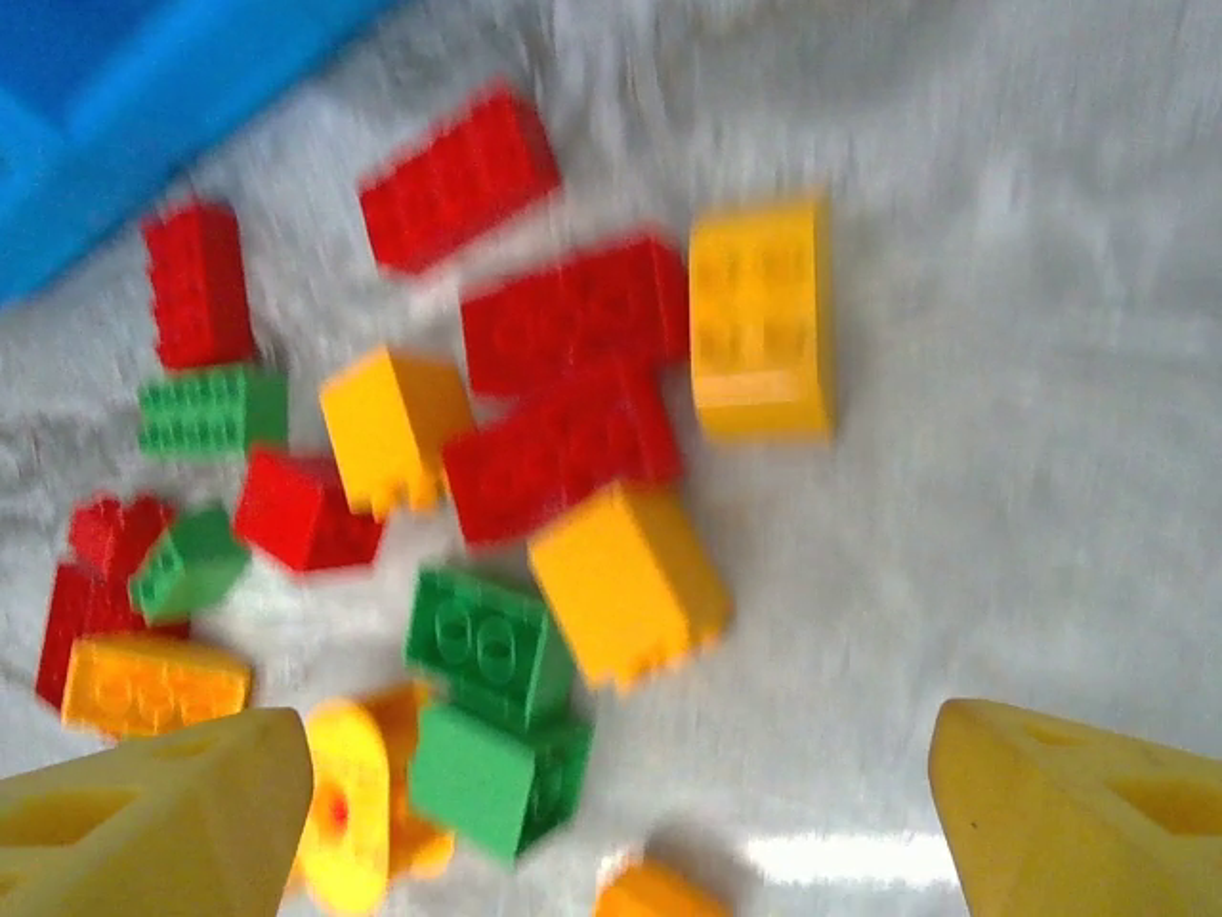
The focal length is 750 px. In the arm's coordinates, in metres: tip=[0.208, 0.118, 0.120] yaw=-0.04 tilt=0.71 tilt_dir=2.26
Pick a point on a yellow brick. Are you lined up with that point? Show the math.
Yellow brick: pixel (760, 262)
Spot straight below the gripper: (835, 622)
Offset right in the image ≈ -0.009 m
Offset up in the image ≈ 0.088 m
Image right, in the arm's axes = (cos(yaw), sin(yaw)) = (cos(-0.04), sin(-0.04)) = (0.999, -0.040)
Image up, in the arm's axes = (-sin(yaw), cos(yaw)) = (0.040, 0.999)
Move = offset right × image right + offset up × image up = -0.009 × (0.999, -0.040) + 0.088 × (0.040, 0.999) = (-0.005, 0.088) m
New position = tip + move = (0.208, 0.118) + (-0.005, 0.088) = (0.203, 0.206) m
Length of the move = √((-0.005)² + 0.088²) = 0.088 m
Lined up (within 0.02 m)? 0.088 ≥ 0.02, so no
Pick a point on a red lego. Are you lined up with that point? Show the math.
Red lego: pixel (485, 163)
Spot straight below the gripper: (835, 622)
Offset right in the image ≈ -0.090 m
Offset up in the image ≈ 0.132 m
Image right, in the arm's axes = (cos(yaw), sin(yaw)) = (cos(-0.04), sin(-0.04)) = (0.999, -0.040)
Image up, in the arm's axes = (-sin(yaw), cos(yaw)) = (0.040, 0.999)
Move = offset right × image right + offset up × image up = -0.090 × (0.999, -0.040) + 0.132 × (0.040, 0.999) = (-0.085, 0.135) m
New position = tip + move = (0.208, 0.118) + (-0.085, 0.135) = (0.123, 0.253) m
Length of the move = √((-0.085)² + 0.135²) = 0.160 m
Lined up (within 0.02 m)? 0.160 ≥ 0.02, so no
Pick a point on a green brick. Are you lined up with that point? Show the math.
Green brick: pixel (197, 562)
Spot straight below the gripper: (835, 622)
Offset right in the image ≈ -0.224 m
Offset up in the image ≈ 0.014 m
Image right, in the arm's axes = (cos(yaw), sin(yaw)) = (cos(-0.04), sin(-0.04)) = (0.999, -0.040)
Image up, in the arm's axes = (-sin(yaw), cos(yaw)) = (0.040, 0.999)
Move = offset right × image right + offset up × image up = -0.224 × (0.999, -0.040) + 0.014 × (0.040, 0.999) = (-0.223, 0.023) m
New position = tip + move = (0.208, 0.118) + (-0.223, 0.023) = (-0.015, 0.141) m
Length of the move = √((-0.223)² + 0.023²) = 0.224 m
Lined up (within 0.02 m)? 0.224 ≥ 0.02, so no
